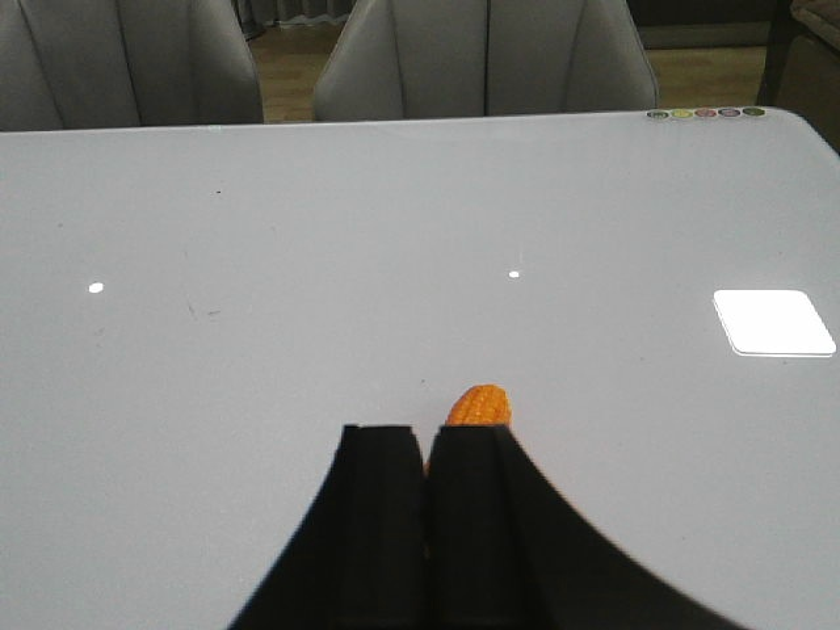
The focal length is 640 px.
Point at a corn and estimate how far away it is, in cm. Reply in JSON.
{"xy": [482, 406], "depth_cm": 40.2}
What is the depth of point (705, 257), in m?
0.569
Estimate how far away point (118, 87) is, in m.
1.113
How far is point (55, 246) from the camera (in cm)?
64.5
